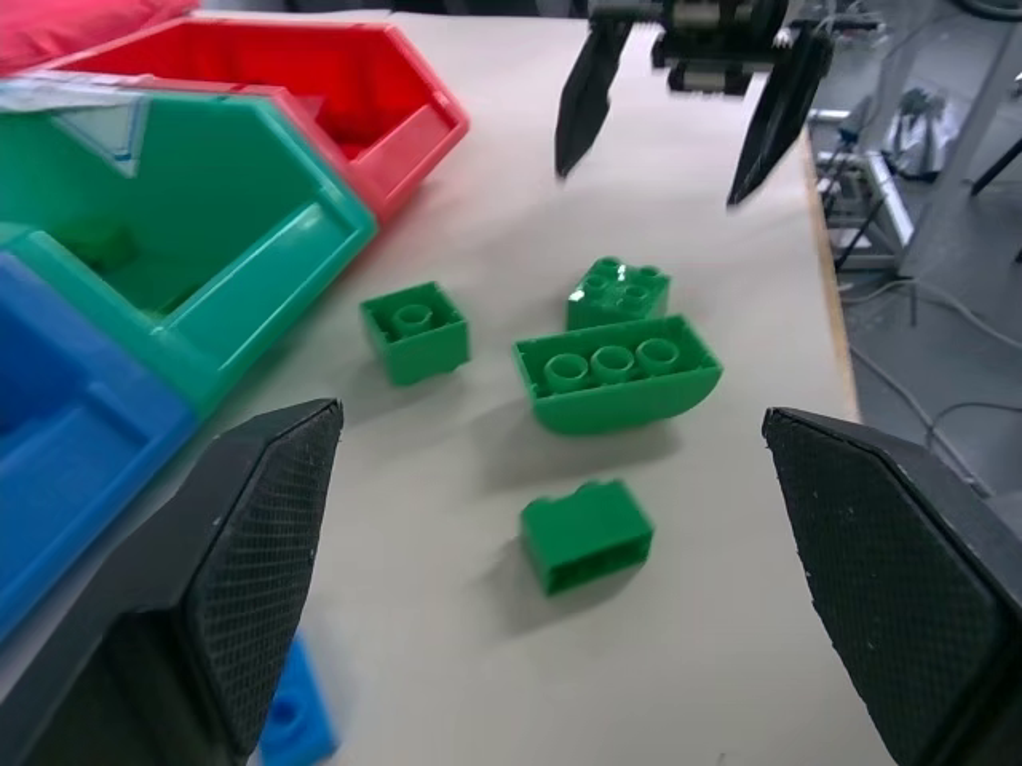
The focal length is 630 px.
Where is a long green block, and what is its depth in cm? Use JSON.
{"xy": [604, 379], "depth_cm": 20.5}
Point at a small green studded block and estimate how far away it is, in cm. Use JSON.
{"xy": [417, 331], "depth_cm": 22.9}
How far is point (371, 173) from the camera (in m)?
0.280
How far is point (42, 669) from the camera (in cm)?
5.2
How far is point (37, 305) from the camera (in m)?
0.160
